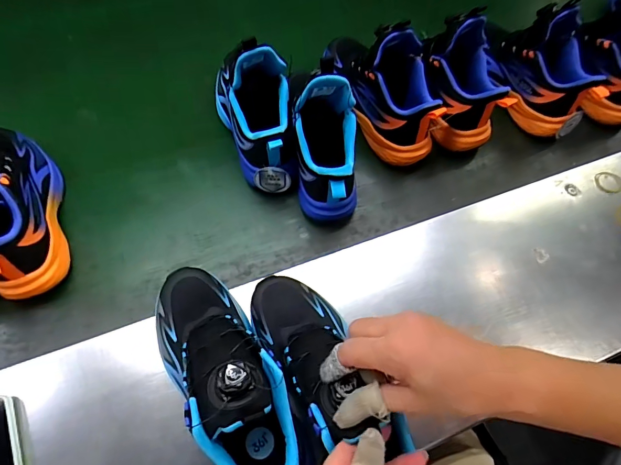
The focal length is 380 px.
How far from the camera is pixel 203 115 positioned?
59.0cm

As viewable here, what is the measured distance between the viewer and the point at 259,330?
388 mm

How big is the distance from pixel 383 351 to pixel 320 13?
87.2cm

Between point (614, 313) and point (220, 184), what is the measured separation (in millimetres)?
544

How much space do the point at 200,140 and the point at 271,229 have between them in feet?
0.601

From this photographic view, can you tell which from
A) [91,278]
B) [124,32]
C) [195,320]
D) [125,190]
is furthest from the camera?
[124,32]

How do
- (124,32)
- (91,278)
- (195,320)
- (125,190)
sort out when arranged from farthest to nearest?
(124,32)
(125,190)
(91,278)
(195,320)

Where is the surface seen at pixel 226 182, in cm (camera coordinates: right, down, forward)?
(-12.1, -7.3, 55.3)

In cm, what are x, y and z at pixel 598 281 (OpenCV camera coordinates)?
(37.0, 6.3, 48.9)

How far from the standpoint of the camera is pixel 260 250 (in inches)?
19.87

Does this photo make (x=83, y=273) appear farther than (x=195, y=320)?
Yes

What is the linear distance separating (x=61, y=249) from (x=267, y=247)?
251 mm

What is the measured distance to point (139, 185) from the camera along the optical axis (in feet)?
1.760

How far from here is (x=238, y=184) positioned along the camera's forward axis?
55.3 centimetres

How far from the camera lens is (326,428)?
30.1 cm

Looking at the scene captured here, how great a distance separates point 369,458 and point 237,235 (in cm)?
32.3

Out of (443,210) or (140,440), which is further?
(443,210)

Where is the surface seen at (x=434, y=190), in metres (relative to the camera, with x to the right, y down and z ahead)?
(0.184, -0.063, 0.567)

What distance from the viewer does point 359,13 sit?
900 millimetres

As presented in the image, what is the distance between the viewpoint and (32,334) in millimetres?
440

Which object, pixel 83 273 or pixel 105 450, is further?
pixel 83 273

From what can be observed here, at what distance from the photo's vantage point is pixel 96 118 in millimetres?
582

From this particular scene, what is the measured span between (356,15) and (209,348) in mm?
858
